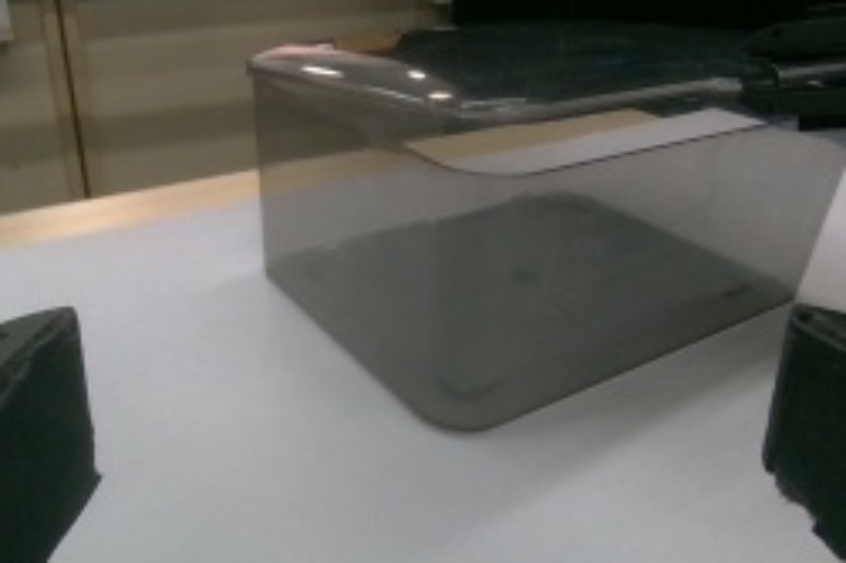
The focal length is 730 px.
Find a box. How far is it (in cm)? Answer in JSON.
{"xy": [540, 214], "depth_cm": 22.8}
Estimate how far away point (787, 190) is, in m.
0.302
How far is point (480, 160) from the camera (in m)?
0.223
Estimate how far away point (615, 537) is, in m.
0.223
